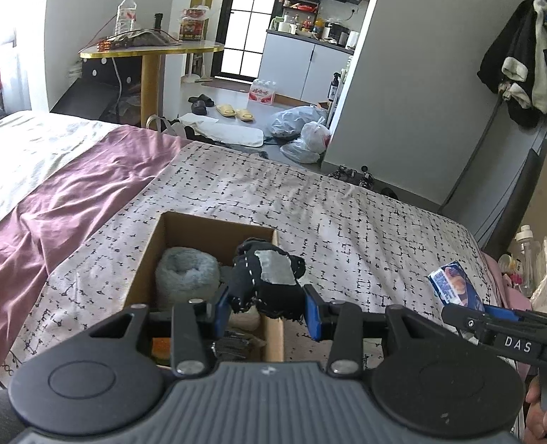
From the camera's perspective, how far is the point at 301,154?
5.168ft

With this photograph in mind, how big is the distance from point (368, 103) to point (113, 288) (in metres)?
1.456

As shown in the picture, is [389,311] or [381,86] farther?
[381,86]

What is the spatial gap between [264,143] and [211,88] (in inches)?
53.74

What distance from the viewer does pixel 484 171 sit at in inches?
45.55

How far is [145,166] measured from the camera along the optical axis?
56.0cm

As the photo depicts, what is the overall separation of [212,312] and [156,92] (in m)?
1.038

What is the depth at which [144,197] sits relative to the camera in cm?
47.8

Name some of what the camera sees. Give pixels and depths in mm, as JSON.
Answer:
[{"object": "black-and-white patterned cover", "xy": [342, 221], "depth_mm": 541}, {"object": "mauve sheet", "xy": [69, 189], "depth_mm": 436}, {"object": "grey fluffy roll", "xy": [186, 278], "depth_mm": 271}, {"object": "yellow table", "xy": [147, 51], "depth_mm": 569}, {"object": "open cardboard box", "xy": [147, 260], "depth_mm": 267}]

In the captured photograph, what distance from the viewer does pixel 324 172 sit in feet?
5.109

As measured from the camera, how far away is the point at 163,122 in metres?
0.974

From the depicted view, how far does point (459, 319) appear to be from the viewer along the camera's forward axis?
14.9 cm

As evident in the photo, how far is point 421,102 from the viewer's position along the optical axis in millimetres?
1205

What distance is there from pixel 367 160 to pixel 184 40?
3.947ft

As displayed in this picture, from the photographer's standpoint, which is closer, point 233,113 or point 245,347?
point 245,347

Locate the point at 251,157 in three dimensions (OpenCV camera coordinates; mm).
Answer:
(-56, -162, 645)

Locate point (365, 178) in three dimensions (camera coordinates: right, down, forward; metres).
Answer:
(0.527, -0.247, 1.432)

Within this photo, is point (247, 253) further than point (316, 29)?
No
